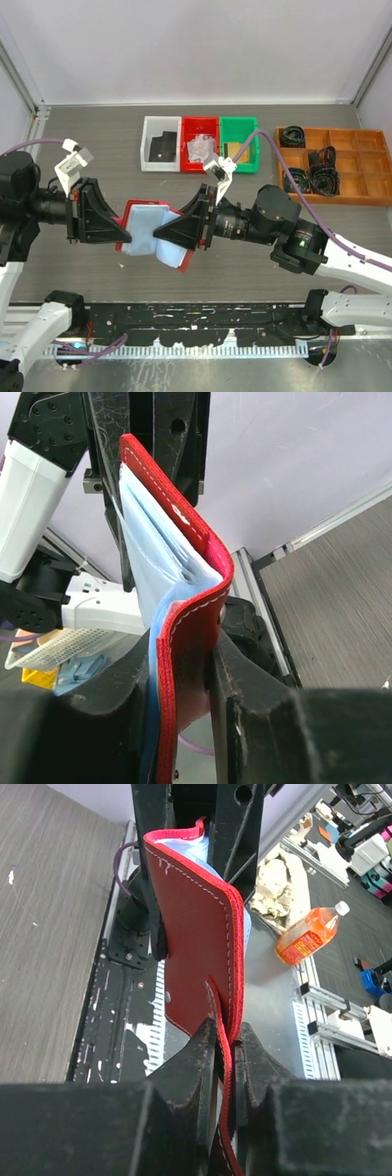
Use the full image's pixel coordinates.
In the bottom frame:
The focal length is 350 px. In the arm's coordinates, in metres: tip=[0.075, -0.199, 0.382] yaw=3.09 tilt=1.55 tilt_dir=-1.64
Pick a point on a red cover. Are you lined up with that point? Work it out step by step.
Red cover: pixel (198, 938)
Spot straight below the gripper: (31, 1167)
Offset right in the image: about -0.030 m (measured parallel to the ground, though from here the point appears right of the landing spot)
Offset up in the image: about 0.010 m
Image right, in the arm's axes = (cos(yaw), sin(yaw)) = (cos(3.09), sin(3.09)) = (-0.999, 0.052)
Image up, in the arm's axes = (-sin(yaw), cos(yaw)) = (-0.052, -0.999)
Move = offset right * image right + offset up * image up = -0.030 * (-0.999, 0.052) + 0.010 * (-0.052, -0.999) = (0.029, -0.012) m
Target = tip + move = (0.075, -0.199) + (0.029, -0.012) = (0.104, -0.211) m
Length of the move = sqrt(0.029^2 + (-0.012)^2) = 0.031 m
Lined up (within 0.02 m)? 0.031 >= 0.02, so no
